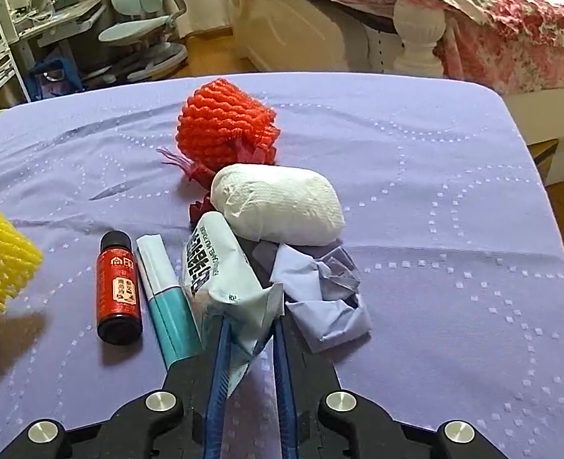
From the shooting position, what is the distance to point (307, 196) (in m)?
0.19

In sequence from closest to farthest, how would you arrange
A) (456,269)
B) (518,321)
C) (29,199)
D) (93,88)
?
(518,321) → (456,269) → (29,199) → (93,88)

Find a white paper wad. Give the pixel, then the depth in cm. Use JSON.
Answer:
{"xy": [279, 203], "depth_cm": 18.5}

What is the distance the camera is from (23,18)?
1.55 m

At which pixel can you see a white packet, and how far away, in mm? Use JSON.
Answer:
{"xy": [227, 280], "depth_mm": 135}

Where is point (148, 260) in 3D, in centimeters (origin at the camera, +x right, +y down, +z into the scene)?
(-7.4, 1.7, 20.4)

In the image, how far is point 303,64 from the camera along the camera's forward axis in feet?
3.96

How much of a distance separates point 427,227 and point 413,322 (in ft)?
0.22

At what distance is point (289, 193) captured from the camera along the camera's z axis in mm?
189

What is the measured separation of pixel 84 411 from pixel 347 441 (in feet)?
0.47

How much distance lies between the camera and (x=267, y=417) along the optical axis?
0.476ft

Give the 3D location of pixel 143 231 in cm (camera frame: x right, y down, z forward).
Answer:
(-9.0, 0.1, 23.9)

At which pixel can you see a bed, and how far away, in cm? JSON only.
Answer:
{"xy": [530, 13], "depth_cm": 58.6}

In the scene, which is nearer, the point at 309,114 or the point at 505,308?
the point at 505,308

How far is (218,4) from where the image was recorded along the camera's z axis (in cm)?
249.3

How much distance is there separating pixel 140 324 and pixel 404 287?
13.2 cm

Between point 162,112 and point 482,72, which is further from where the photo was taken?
point 482,72

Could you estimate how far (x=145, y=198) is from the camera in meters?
0.27

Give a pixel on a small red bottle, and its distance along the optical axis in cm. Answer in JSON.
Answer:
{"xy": [118, 293], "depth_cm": 17.8}

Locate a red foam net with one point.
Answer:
(223, 125)

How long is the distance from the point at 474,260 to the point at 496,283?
0.062 ft

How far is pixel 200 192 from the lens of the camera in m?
0.26
